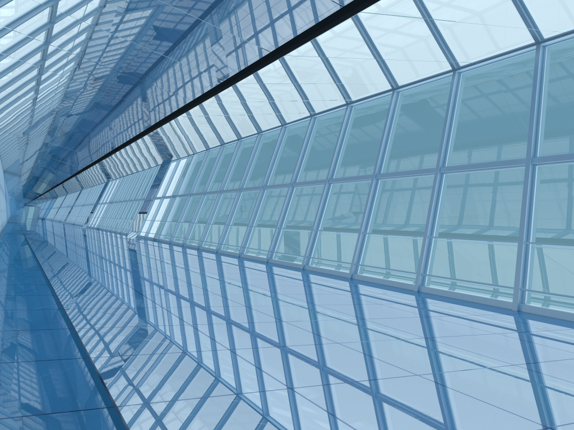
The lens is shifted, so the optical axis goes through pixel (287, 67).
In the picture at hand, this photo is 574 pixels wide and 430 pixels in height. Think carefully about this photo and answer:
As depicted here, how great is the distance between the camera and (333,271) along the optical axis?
10.8 metres

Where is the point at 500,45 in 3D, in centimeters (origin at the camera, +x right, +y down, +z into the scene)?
(389, -40, 865)

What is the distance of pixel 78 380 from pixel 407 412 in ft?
6.10

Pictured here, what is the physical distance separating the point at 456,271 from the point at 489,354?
50585 millimetres

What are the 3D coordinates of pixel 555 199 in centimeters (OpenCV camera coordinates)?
(3101, 1528, 5475)

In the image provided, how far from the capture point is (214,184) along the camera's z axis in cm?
3794

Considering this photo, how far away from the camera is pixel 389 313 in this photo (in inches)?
231

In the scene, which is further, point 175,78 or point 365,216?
point 365,216

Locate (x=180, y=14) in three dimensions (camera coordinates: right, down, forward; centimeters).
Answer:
(-159, -79, 709)

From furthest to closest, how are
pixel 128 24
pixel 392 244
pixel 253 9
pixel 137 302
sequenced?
pixel 392 244
pixel 128 24
pixel 253 9
pixel 137 302

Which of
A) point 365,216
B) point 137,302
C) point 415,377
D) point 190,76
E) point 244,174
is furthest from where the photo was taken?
point 244,174

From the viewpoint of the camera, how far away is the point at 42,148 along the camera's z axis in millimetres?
23985

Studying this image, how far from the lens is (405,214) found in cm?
4720

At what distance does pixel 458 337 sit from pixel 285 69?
5.05 meters

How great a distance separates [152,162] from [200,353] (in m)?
26.4

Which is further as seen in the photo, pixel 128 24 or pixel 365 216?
pixel 365 216

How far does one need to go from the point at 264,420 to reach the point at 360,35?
17.4 ft

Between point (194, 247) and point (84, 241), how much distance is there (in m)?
4.22

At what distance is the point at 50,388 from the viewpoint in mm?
2576

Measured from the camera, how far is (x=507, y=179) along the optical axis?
178ft

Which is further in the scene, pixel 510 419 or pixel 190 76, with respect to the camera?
pixel 190 76

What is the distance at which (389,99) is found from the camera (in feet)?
169

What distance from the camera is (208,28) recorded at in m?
7.31
